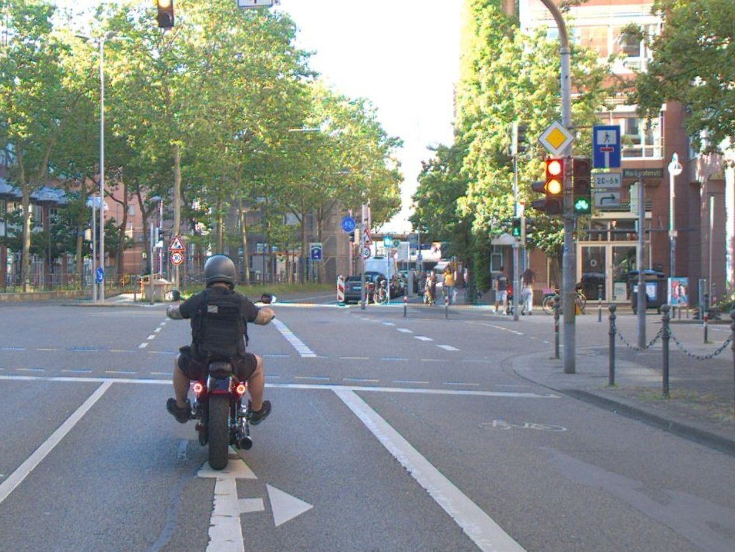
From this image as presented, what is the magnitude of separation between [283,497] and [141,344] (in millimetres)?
15704

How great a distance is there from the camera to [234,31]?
219 ft

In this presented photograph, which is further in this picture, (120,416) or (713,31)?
(713,31)

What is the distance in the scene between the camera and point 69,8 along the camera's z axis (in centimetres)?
7089

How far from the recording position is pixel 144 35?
57.3 metres

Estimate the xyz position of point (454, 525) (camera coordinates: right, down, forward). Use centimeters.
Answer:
(51, 143, 758)

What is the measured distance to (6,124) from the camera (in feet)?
218

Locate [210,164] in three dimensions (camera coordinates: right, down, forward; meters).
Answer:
(-9.05, -6.14, 71.19)

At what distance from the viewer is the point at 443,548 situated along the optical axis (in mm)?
6949

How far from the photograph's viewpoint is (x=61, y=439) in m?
10.8

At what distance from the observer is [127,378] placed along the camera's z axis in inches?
655

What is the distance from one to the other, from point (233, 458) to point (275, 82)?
58993 mm

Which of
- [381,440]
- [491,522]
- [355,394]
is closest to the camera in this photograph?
[491,522]

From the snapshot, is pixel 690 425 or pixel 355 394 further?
pixel 355 394

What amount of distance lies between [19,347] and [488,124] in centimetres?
3068

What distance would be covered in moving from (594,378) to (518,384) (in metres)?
1.51

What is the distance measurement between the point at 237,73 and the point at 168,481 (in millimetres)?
53722

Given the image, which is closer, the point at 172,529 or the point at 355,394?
the point at 172,529

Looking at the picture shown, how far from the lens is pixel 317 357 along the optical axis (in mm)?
21107

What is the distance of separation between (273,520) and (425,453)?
9.82ft

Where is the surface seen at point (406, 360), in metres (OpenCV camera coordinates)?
(0.62, 1.31, 20.21)

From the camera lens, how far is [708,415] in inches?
512

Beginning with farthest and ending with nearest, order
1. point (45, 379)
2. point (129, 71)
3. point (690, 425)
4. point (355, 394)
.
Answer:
1. point (129, 71)
2. point (45, 379)
3. point (355, 394)
4. point (690, 425)
